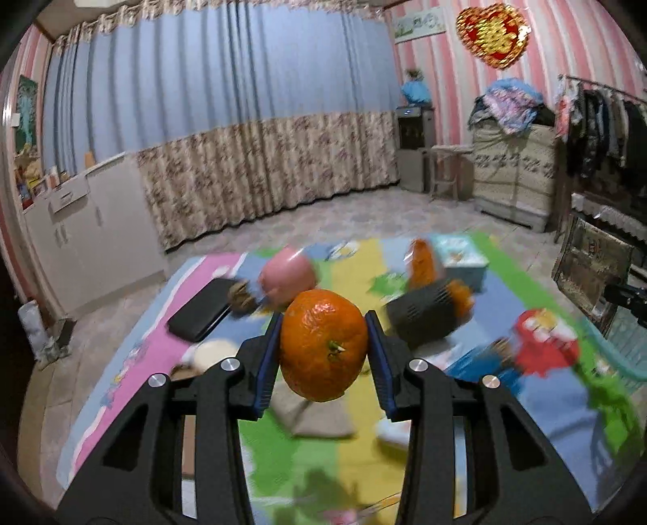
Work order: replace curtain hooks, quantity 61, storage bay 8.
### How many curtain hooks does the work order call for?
61 hooks

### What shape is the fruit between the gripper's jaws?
It is round, like a slightly flattened ball.

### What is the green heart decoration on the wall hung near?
The heart is red and gold, not green; it's near a framed picture.

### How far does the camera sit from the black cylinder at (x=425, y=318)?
Looks like 24 centimetres.

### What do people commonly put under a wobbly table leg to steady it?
A folded piece of paper or card

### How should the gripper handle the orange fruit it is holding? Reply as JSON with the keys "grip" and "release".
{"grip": "gentle but steady, so the skin isn't bruised", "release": "lower it onto a surface before opening, so it doesn't roll away"}

